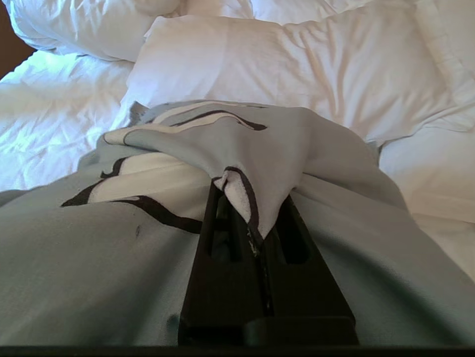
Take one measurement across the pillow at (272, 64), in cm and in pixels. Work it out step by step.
Actual size: about 67.8 cm
Edges: (140, 55), (443, 77)
Apparent size = sqrt((443 - 140)^2 + (77 - 55)^2) = 304 px
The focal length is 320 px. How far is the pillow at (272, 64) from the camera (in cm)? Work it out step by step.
Depth = focal length * actual size / apparent size = 320 * 67.8 / 304 = 71.4 cm
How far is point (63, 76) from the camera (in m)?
0.958
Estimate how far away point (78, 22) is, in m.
0.861
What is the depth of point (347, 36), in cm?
71.0
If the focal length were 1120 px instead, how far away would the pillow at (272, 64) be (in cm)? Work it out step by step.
Depth = focal length * actual size / apparent size = 1120 * 67.8 / 304 = 249.8 cm
